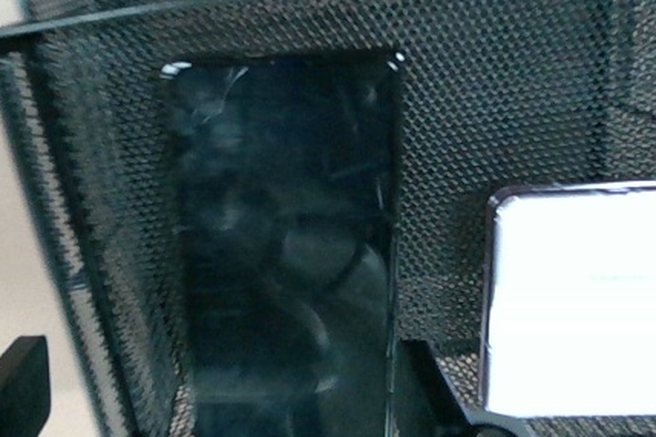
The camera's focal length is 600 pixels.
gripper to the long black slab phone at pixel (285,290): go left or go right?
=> Right.
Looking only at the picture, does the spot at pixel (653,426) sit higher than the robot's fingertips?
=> No.
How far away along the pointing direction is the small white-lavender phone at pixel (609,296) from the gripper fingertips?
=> 26 mm.
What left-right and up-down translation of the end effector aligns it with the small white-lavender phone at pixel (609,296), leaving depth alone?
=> 122 mm to the right and 6 mm up.
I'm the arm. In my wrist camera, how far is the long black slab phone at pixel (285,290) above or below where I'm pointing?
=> 5 mm up.
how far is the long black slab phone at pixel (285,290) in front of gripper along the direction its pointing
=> 34 mm.
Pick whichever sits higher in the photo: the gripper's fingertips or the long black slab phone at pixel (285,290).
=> The long black slab phone at pixel (285,290).
